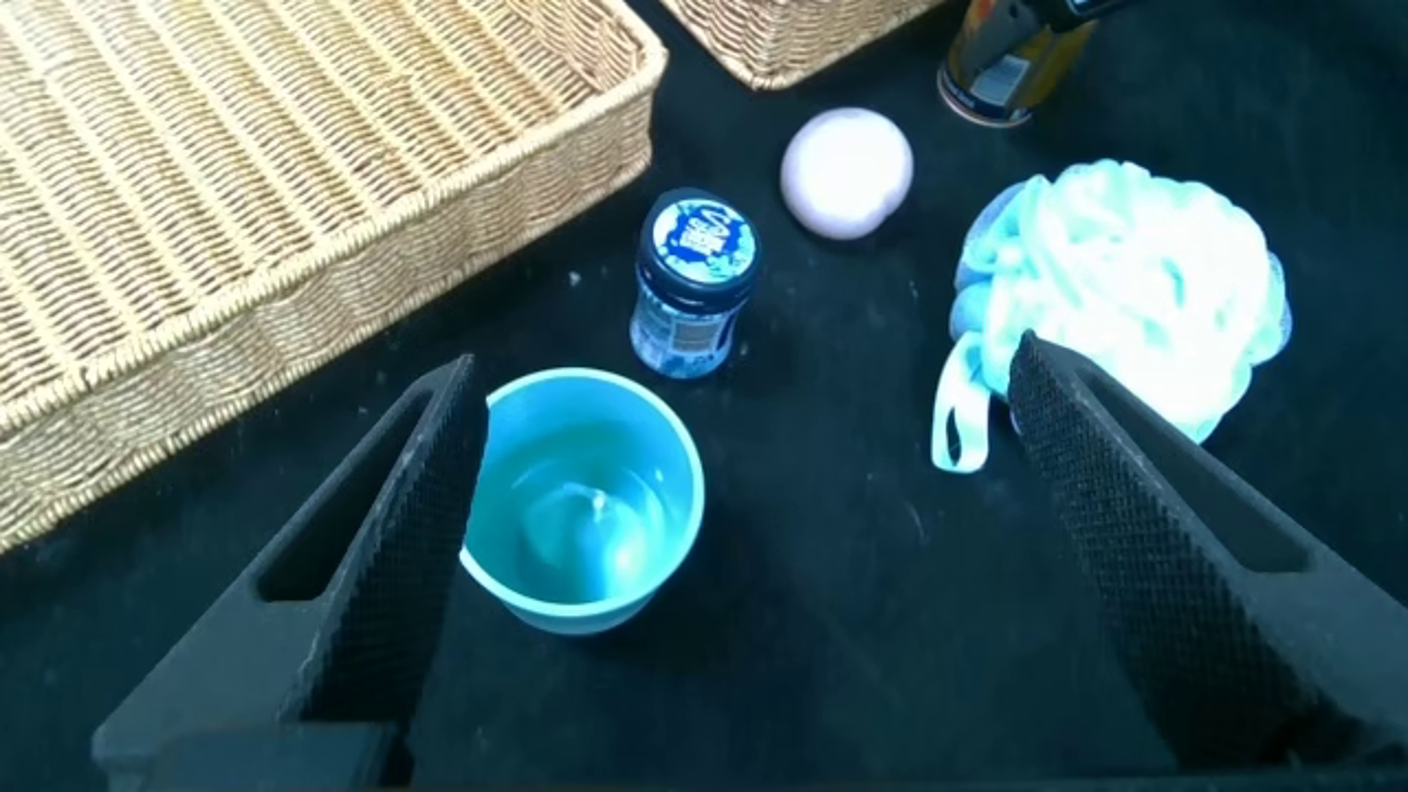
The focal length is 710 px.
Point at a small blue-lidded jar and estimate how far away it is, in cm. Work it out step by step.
Position in the image: (694, 280)
Opposite edges: (637, 267), (744, 303)
Size in pixels = sqrt((744 - 637)**2 + (303 - 267)**2) = 113 px
Actual size ~ 4.5 cm
Depth = focal length * actual size / size in pixels = 710 * 4.5 / 113 = 28.3 cm
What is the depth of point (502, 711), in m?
0.270
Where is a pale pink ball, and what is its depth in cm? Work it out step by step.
Position in the image: (848, 170)
Opposite edges: (798, 219), (895, 123)
Size in pixels = sqrt((895 - 798)**2 + (219 - 123)**2) = 136 px
Actual size ~ 6.8 cm
Depth = focal length * actual size / size in pixels = 710 * 6.8 / 136 = 35.5 cm
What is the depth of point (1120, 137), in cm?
44.9
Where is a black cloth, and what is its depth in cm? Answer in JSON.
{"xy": [837, 639], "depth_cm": 29.7}
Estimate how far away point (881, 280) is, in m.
0.378
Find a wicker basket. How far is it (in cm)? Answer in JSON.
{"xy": [262, 243], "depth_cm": 33.3}
